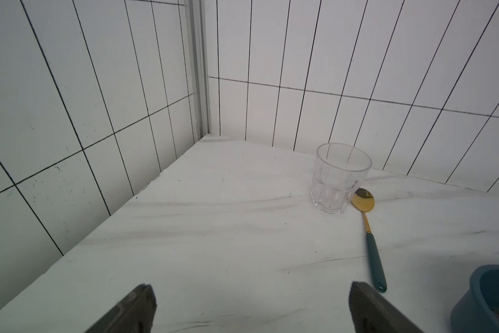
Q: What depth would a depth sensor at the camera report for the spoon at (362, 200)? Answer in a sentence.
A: The range from the camera to the spoon at (362, 200) is 14.2 inches.
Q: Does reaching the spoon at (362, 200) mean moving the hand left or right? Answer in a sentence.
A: To grasp the spoon at (362, 200), the jaws have to slide right.
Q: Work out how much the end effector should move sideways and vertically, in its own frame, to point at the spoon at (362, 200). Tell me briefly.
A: Go 8.0 inches right and 4.5 inches down.
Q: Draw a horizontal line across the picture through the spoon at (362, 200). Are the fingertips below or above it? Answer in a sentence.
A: In the picture, the fingertips are below the spoon at (362, 200).
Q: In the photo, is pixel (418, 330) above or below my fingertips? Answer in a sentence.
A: Pixel (418, 330) appears below the fingertips in the photo.
